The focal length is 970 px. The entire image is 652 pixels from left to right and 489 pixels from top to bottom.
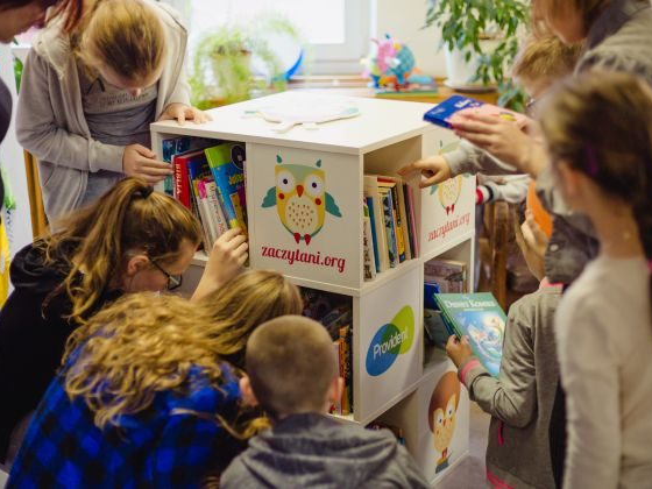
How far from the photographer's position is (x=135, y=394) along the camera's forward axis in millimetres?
1656

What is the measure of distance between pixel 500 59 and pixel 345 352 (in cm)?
166

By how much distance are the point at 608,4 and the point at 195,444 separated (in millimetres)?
1017

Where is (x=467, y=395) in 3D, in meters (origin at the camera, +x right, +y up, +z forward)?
(0.43, -0.45, 2.90)

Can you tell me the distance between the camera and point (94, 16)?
7.48 ft

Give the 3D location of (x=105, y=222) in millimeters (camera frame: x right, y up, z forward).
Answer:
(-480, 47, 2101)

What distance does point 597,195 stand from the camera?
1265 millimetres

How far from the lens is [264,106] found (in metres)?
2.67

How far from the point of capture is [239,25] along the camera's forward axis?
4043 mm

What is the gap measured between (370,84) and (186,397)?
8.70 ft

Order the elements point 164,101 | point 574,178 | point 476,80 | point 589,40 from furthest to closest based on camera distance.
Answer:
point 476,80, point 164,101, point 589,40, point 574,178

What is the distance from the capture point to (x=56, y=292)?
206cm

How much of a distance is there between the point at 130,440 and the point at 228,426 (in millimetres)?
175

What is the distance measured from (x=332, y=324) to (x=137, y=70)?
77 cm

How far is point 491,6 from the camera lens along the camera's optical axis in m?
3.49

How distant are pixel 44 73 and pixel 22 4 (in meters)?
0.81

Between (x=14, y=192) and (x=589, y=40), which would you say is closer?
(x=589, y=40)

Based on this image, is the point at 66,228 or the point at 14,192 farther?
the point at 14,192

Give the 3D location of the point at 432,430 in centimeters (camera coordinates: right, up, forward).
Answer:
(30, -52, 273)

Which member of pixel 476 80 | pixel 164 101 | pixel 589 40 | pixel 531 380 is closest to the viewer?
pixel 589 40

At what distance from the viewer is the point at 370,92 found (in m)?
4.01

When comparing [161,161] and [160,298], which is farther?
[161,161]

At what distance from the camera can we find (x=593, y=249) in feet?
5.14
